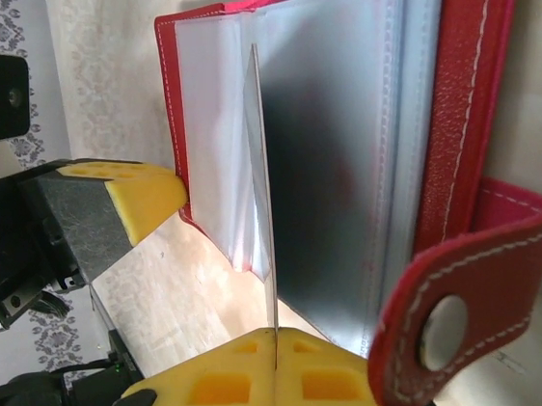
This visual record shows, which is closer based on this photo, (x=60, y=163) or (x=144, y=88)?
(x=60, y=163)

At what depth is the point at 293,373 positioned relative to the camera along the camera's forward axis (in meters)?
0.069

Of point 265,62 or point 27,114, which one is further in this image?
point 27,114

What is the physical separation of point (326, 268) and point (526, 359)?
4.8 centimetres

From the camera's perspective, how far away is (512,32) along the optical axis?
6.8cm

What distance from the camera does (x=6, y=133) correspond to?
19.2cm

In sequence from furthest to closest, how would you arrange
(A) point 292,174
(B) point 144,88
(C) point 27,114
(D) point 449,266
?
(B) point 144,88 > (C) point 27,114 > (A) point 292,174 > (D) point 449,266

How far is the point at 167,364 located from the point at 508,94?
328 millimetres

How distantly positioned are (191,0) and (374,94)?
0.427 ft

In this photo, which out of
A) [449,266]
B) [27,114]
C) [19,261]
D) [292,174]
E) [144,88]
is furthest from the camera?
[144,88]

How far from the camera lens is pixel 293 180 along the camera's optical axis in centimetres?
10.8

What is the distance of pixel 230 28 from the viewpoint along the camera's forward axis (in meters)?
0.122

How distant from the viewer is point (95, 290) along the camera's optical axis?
64.4 centimetres

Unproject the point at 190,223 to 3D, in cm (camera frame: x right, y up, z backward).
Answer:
(-4.4, -1.1, -20.9)

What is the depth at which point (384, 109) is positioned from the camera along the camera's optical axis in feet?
0.252

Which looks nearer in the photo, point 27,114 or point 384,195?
point 384,195

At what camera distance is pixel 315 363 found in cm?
7.2

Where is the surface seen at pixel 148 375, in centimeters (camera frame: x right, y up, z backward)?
(-13.1, -18.4, -40.2)

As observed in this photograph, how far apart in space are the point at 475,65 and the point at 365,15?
0.078ft

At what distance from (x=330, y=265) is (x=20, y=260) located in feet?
0.535

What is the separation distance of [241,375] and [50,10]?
2.115ft

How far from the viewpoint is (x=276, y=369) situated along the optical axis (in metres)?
0.070

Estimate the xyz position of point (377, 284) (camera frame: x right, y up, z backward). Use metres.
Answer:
(0.025, -0.019, -0.089)
